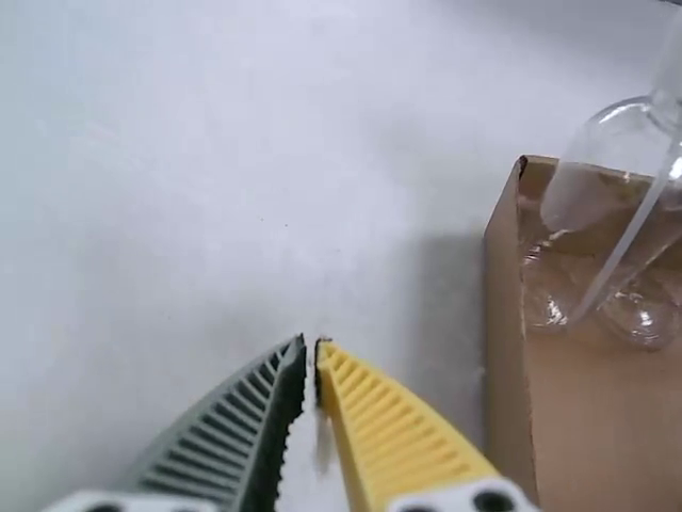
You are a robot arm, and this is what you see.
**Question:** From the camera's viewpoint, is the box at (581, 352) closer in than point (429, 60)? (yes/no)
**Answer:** yes

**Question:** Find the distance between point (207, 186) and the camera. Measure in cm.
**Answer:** approx. 20.0cm

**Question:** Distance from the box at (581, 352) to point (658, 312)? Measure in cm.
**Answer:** approx. 3.9cm

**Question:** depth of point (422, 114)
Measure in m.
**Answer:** approx. 0.229m

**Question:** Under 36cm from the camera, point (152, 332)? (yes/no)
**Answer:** yes

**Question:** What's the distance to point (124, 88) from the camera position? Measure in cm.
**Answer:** approx. 21.7cm

